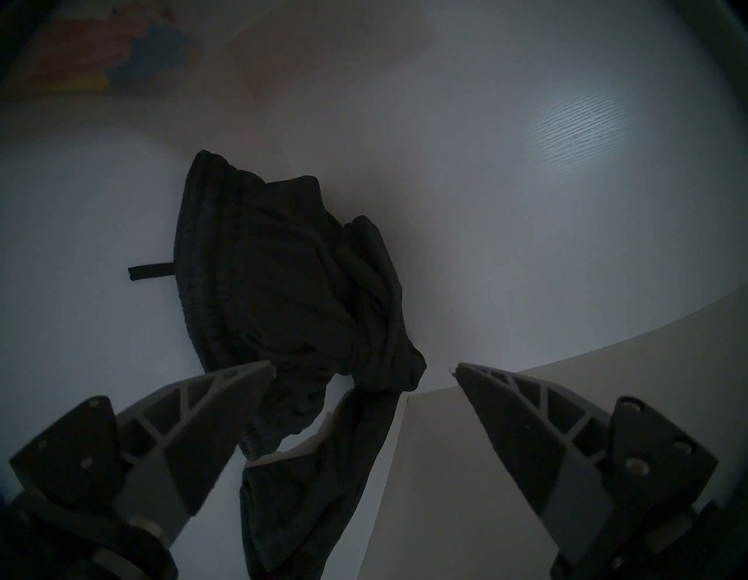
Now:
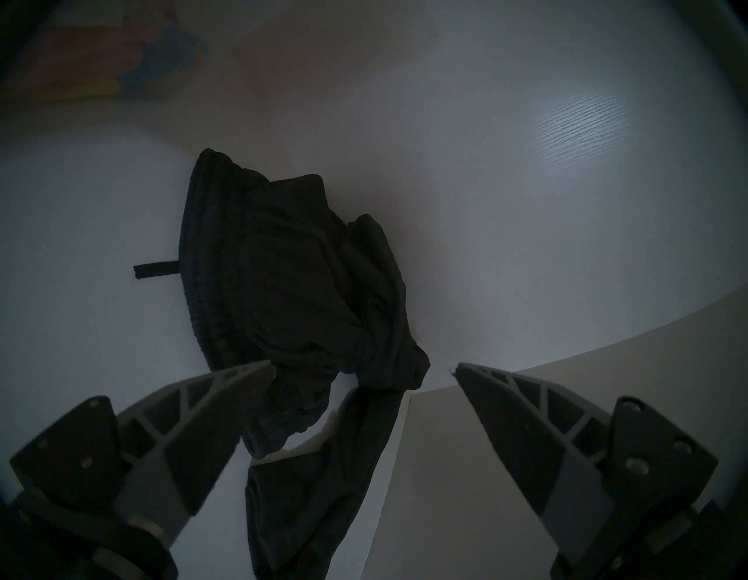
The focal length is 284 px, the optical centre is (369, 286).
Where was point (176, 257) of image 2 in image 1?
[171, 259]
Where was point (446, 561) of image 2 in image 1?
[441, 563]
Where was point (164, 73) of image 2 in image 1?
[160, 75]
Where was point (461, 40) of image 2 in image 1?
[457, 41]
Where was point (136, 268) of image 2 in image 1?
[131, 270]
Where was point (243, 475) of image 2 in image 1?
[238, 477]
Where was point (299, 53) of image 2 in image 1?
[296, 54]
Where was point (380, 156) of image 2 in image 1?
[376, 157]
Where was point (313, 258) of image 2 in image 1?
[308, 259]
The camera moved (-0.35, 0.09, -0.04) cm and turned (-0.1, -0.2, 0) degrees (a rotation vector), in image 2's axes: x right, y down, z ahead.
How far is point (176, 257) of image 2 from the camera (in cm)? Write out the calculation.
Match in image 1: (171, 259)
Lens distortion: too large to triangulate
Depth by eye ≈ 20.5 cm
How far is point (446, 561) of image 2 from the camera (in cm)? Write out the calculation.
Match in image 1: (441, 563)
Lens distortion: too large to triangulate
Depth by eye ≈ 23.1 cm
